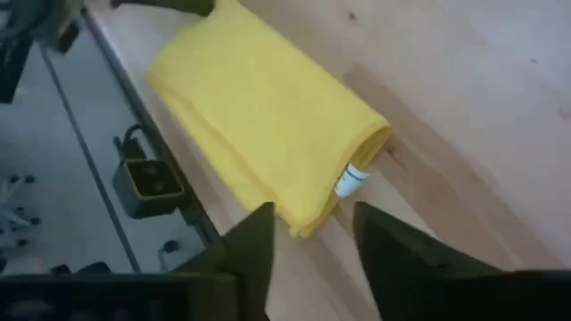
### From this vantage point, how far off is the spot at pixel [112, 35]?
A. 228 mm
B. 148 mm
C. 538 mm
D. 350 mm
D

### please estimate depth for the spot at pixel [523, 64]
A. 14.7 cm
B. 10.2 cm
A

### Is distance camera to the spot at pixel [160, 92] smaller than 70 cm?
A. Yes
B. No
A

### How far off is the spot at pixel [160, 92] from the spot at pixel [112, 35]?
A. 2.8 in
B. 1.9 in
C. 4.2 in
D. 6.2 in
D

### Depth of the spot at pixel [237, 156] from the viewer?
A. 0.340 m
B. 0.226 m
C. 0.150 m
B

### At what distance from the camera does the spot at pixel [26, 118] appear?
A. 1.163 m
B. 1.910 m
B

